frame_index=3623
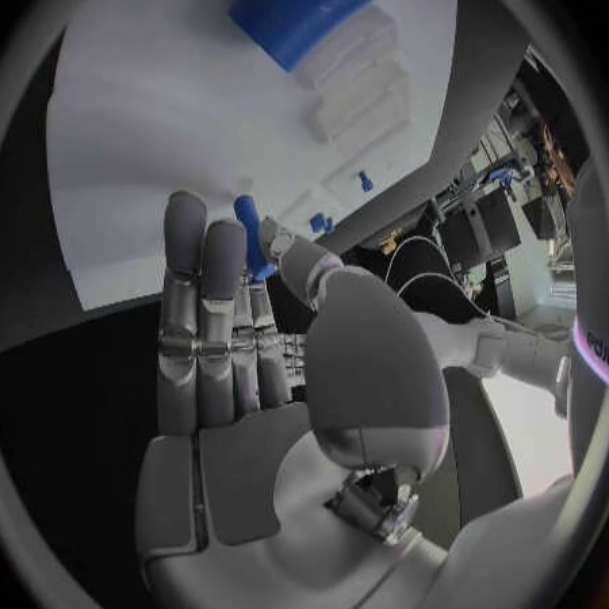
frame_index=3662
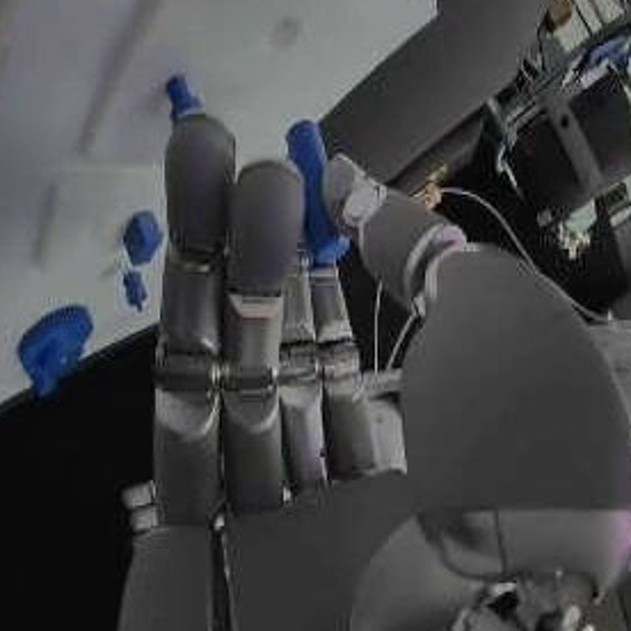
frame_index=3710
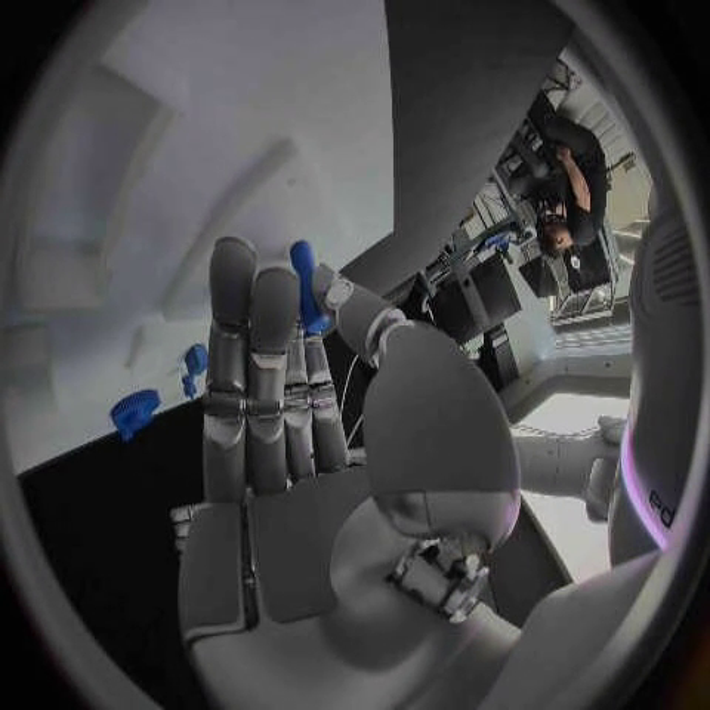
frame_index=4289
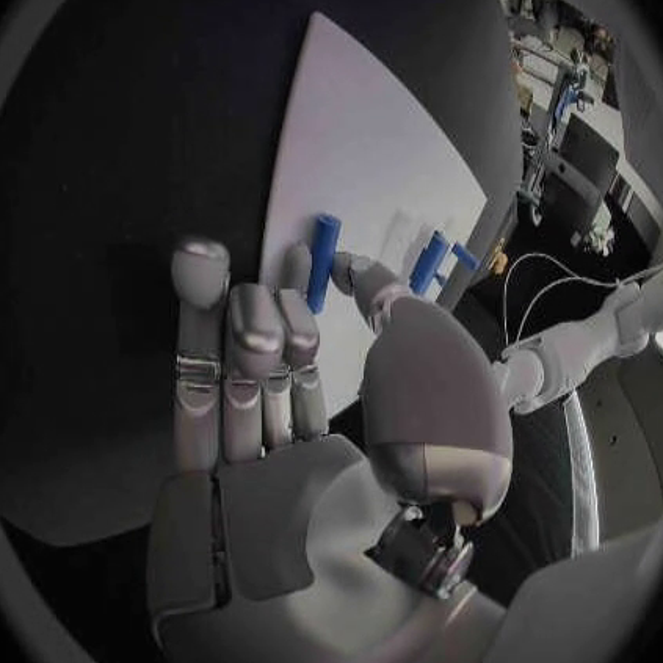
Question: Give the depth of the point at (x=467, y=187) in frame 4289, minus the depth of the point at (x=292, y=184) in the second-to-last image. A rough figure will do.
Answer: 125 mm

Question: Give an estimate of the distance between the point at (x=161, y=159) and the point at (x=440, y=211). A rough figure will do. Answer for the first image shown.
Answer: ~1287 mm

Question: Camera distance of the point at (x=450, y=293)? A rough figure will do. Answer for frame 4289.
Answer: ~501 mm

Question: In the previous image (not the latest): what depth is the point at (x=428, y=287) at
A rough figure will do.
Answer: ~1010 mm

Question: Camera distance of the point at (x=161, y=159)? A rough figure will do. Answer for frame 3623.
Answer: ~69 mm

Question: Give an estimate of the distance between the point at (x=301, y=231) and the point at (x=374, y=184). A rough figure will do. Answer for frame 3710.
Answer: ~57 mm

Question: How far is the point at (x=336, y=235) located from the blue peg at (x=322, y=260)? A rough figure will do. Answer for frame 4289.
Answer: ~15 mm

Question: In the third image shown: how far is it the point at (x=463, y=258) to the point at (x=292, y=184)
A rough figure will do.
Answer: ~1130 mm

